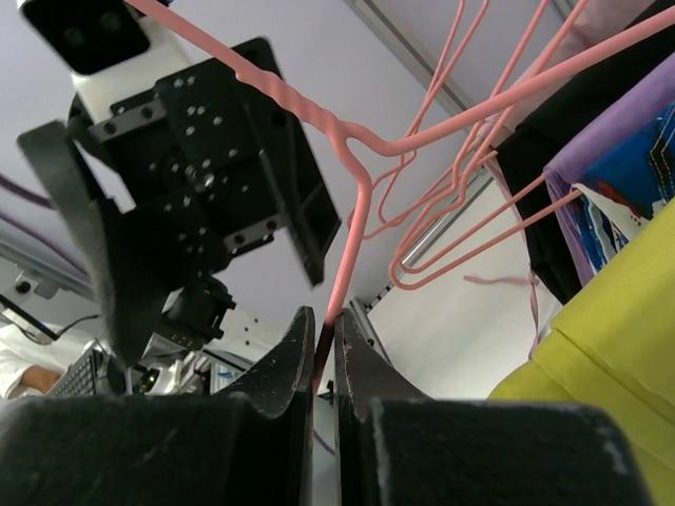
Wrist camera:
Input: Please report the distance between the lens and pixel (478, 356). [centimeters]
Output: Estimated at 64.3cm.
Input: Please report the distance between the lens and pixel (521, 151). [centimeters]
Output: Estimated at 38.0cm.
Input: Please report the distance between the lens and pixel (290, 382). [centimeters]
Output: Estimated at 8.0cm.
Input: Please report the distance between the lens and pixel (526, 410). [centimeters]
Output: Estimated at 3.4cm.
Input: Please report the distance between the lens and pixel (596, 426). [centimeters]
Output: Estimated at 3.3cm.
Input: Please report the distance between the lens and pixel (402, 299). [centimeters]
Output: Estimated at 85.6cm.
